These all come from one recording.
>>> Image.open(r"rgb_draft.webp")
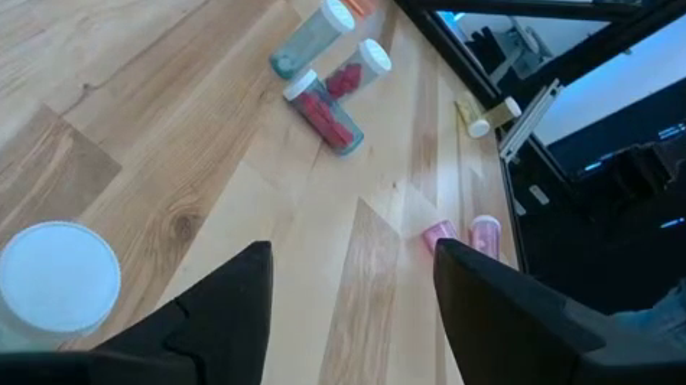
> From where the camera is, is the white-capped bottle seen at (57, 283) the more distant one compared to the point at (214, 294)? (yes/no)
yes
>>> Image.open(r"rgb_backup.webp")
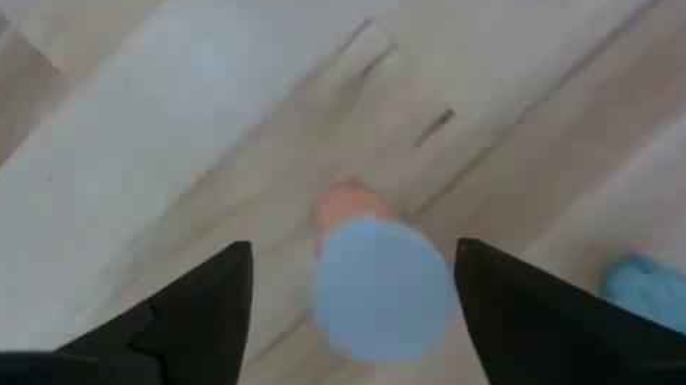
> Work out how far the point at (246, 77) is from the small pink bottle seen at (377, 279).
0.080 metres
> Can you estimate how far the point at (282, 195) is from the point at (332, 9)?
0.058 metres
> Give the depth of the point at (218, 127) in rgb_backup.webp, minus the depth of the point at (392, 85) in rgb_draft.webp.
-0.357 metres
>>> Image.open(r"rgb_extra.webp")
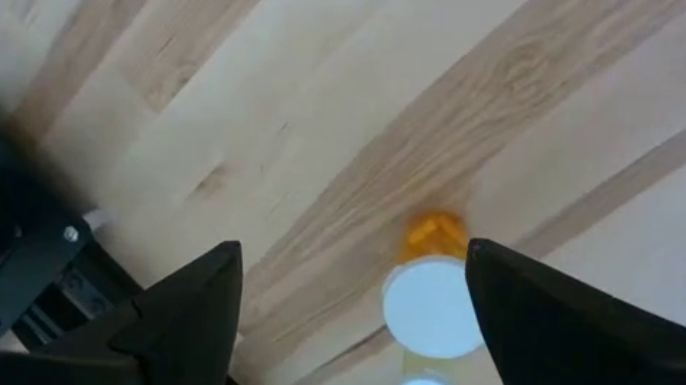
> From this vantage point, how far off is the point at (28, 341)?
0.308 metres
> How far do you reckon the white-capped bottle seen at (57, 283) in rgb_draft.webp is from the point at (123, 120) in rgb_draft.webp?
0.131 metres
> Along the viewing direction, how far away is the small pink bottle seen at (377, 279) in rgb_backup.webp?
0.086 metres
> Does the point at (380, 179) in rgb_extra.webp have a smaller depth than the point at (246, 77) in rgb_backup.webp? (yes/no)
no
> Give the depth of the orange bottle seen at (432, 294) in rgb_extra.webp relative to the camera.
0.192 metres
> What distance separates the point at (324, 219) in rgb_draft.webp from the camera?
0.291 metres
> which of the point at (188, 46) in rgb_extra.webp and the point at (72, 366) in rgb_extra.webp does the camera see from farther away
the point at (188, 46) in rgb_extra.webp
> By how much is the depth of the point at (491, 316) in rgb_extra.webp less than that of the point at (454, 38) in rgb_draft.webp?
0.624 metres
